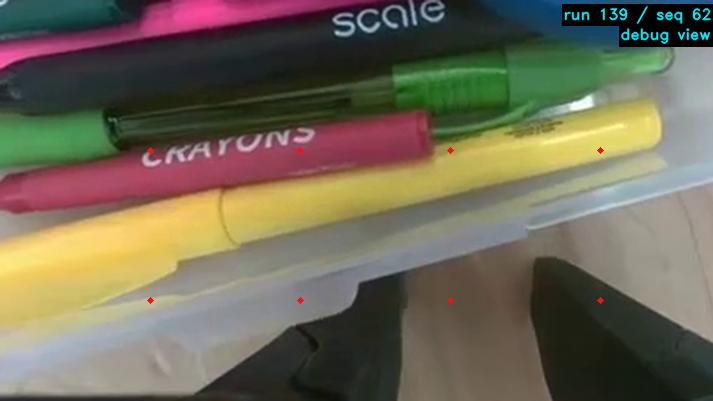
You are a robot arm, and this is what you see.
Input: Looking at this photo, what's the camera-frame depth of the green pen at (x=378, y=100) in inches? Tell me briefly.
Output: 3.8 inches.
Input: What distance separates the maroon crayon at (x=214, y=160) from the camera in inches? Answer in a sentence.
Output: Its depth is about 3.9 inches.
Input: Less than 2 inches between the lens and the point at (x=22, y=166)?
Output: No
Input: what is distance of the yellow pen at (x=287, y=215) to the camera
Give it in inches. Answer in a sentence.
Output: It's about 3.9 inches away.
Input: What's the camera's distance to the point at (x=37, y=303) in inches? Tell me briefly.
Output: Roughly 4.2 inches from the viewpoint.
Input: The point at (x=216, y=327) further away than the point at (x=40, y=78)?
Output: Yes
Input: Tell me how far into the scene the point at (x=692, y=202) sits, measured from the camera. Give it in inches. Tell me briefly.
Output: About 4.0 inches from the camera.
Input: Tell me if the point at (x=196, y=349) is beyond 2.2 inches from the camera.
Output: Yes
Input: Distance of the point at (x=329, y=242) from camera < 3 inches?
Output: No
